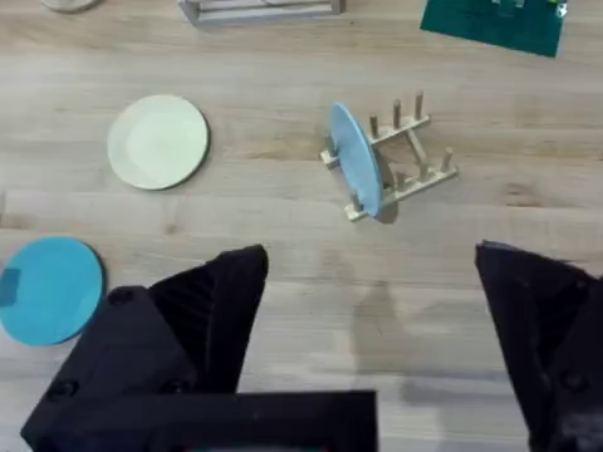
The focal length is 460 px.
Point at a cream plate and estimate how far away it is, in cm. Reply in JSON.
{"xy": [160, 142], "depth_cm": 52.5}
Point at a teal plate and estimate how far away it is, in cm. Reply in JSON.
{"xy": [48, 291], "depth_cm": 49.0}
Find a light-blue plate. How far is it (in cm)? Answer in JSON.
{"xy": [353, 160], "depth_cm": 45.8}
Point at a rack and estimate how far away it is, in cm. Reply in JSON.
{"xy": [393, 163], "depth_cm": 51.1}
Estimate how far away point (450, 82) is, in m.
0.531
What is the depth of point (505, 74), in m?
0.530
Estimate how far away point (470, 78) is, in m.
0.531
